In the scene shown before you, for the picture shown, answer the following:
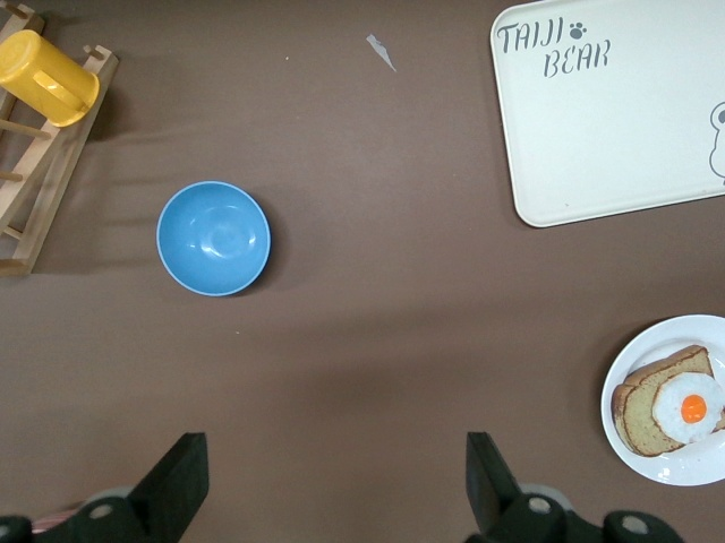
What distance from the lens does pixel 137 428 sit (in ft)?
1.937

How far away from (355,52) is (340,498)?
22.75 inches

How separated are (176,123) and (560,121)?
0.478m

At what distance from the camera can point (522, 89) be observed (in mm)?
533

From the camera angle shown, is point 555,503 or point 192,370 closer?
point 555,503

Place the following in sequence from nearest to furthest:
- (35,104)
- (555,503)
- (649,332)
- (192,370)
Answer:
1. (555,503)
2. (35,104)
3. (649,332)
4. (192,370)

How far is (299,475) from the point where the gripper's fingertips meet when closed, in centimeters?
47.8

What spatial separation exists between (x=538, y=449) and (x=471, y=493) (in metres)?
0.496

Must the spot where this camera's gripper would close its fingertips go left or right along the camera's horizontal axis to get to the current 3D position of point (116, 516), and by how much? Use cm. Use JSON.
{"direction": "left", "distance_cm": 4.8}

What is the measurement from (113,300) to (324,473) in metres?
0.362

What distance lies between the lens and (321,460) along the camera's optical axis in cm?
58.5

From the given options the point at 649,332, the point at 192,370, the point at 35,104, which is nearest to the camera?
the point at 35,104

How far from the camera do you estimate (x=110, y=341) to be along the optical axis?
580 millimetres

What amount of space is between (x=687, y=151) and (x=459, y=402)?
0.419 m

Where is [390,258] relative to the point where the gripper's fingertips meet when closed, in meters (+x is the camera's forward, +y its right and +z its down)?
(0.394, 0.041, -0.085)

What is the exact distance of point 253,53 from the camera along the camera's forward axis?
0.540 meters

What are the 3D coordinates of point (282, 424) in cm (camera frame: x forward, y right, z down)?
(58.3, -11.1, 19.8)

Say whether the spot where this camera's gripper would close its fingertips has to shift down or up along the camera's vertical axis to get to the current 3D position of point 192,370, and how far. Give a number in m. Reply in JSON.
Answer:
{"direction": "down", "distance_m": 0.063}

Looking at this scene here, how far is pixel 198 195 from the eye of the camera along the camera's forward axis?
520mm

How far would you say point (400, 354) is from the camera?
0.569 metres

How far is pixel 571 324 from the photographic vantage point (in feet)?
1.831

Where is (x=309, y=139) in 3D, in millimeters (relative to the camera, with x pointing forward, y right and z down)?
(548, -70, -171)

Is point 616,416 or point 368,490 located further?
point 368,490

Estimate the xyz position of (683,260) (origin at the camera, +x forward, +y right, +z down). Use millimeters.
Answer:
(546, 399, -20)

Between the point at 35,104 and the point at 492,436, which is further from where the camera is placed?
the point at 492,436

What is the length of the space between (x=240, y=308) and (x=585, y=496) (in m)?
0.517

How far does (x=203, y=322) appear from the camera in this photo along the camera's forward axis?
57.4 centimetres
